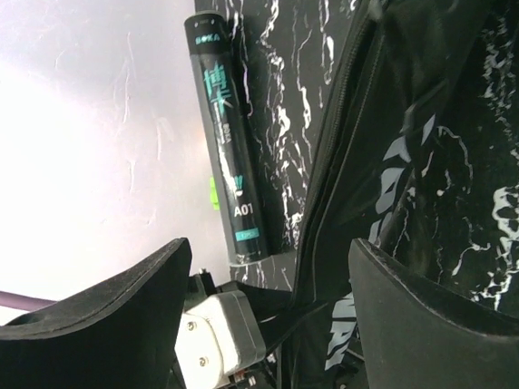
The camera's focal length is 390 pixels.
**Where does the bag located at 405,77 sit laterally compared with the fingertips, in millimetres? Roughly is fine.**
62 millimeters to the right

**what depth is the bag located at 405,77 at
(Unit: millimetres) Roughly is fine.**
180 millimeters

